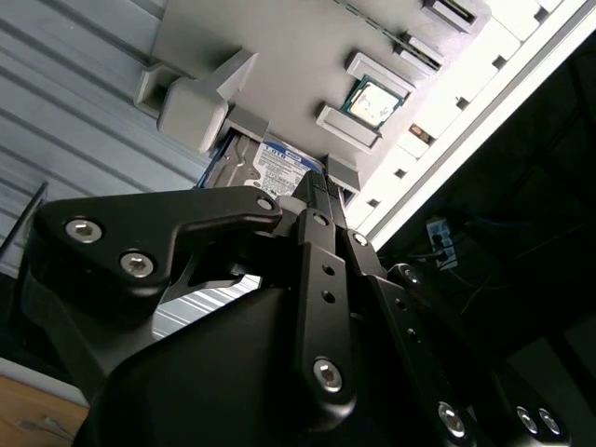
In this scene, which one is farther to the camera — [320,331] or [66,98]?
[66,98]

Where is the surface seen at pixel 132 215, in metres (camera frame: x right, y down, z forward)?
(-0.037, -0.001, 0.082)

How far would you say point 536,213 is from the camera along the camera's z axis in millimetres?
1258

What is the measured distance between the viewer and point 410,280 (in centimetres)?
11.7

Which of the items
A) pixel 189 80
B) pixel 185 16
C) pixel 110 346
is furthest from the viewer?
pixel 185 16

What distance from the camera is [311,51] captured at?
293mm

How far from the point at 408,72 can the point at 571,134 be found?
1.113 meters

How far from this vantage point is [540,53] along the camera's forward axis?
0.290 metres

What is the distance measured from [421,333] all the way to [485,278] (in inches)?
59.72

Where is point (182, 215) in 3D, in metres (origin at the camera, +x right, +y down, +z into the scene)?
(-0.028, -0.002, 0.090)

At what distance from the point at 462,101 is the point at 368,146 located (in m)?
0.088

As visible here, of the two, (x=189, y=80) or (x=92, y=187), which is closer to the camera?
(x=189, y=80)

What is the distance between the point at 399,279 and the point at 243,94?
9.71 inches

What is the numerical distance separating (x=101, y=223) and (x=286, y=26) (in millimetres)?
260

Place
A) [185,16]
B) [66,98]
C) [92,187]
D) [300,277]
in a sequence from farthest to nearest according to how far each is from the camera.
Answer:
[92,187], [66,98], [185,16], [300,277]

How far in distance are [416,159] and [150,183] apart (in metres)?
0.264

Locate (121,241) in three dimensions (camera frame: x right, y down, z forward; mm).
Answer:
(-35, 4, 74)

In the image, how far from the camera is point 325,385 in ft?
0.210

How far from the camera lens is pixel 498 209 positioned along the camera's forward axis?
49.84 inches

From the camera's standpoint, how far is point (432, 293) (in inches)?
4.60

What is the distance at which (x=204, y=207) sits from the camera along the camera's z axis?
3.85 inches

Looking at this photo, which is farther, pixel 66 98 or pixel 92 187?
pixel 92 187

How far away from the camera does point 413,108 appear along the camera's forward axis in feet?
1.023
